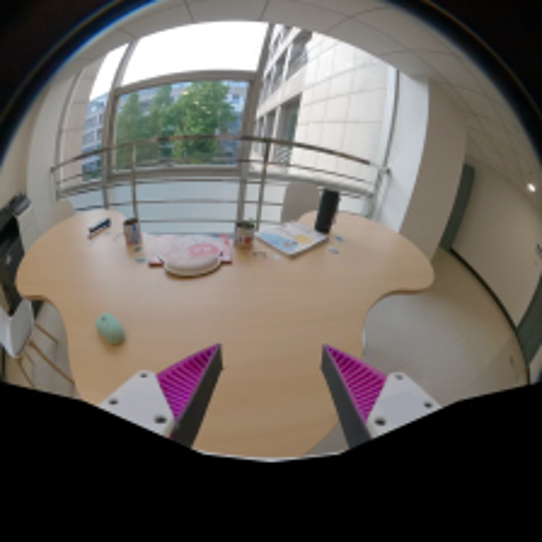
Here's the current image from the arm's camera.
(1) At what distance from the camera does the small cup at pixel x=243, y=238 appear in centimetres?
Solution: 71.9 cm.
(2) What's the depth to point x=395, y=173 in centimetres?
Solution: 184.9 cm.
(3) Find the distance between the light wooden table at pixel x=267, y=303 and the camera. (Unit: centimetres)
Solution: 54.6 cm.
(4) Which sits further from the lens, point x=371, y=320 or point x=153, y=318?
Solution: Point x=371, y=320.
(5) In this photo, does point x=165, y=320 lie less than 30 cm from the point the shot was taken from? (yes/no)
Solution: No.
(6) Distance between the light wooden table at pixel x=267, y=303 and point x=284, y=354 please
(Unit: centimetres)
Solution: 15.6 cm.
